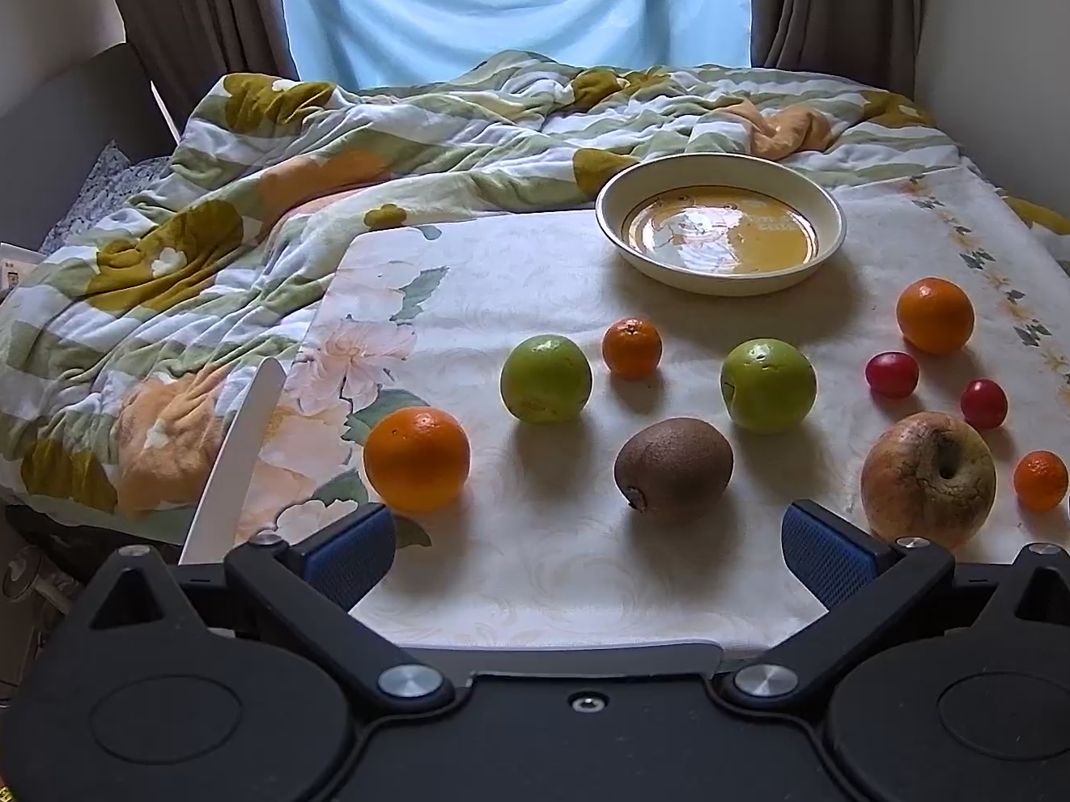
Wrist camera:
Question: With the gripper at the image centre, which of its sides is less likely to bump the empty cream bowl located at (720, 235), left or right?
Answer: left

Question: A hand reaching in from which edge of the photo is more likely to knock the empty cream bowl located at (720, 235), right or left?
Answer: right

